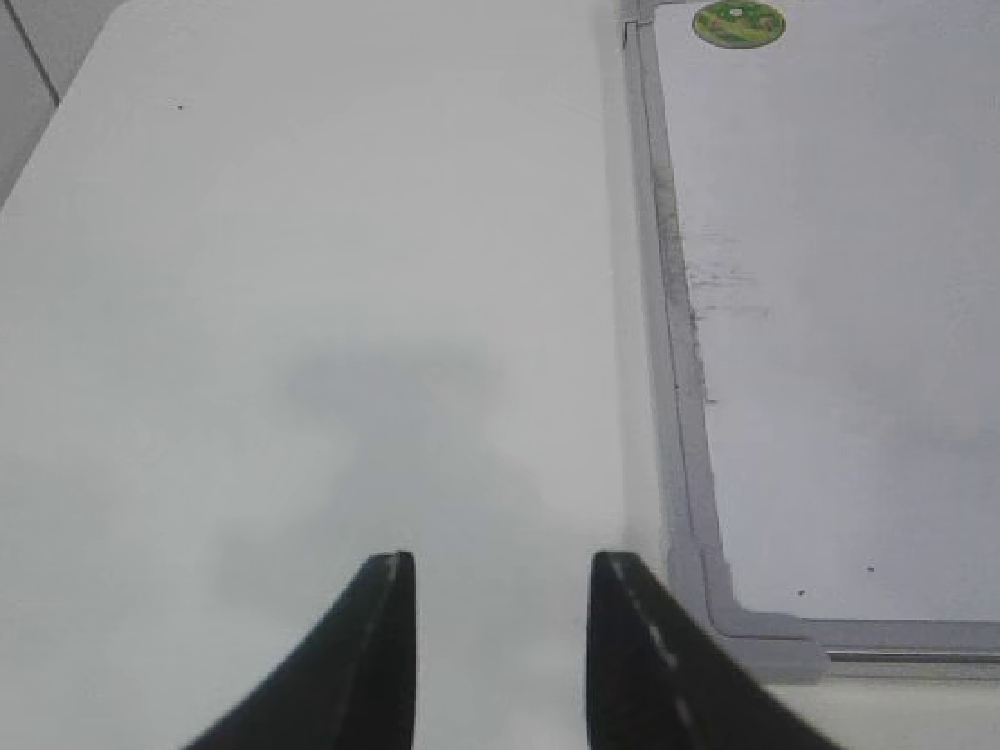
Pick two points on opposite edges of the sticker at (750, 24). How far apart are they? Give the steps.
Actual size ≈ 5.5 cm
Edges: (692, 24), (784, 24)
Size in the image = 784 - 692 = 92 px
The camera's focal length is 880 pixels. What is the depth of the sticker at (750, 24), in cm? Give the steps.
Depth = focal length · actual size / size in the image = 880 · 5.5 / 92 = 52.6 cm
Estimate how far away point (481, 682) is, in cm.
31.7
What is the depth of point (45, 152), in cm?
53.9
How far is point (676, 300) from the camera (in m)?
0.41
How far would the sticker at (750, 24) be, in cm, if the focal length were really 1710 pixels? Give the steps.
Depth = focal length · actual size / size in the image = 1710 · 5.5 / 92 = 102.2 cm
